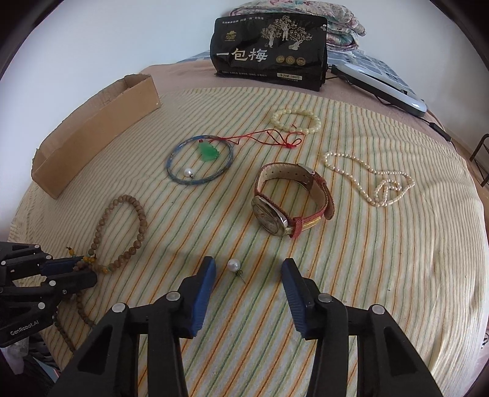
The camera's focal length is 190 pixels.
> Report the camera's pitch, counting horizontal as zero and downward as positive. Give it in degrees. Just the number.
55
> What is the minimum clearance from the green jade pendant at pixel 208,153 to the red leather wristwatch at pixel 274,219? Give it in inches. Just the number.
2.2
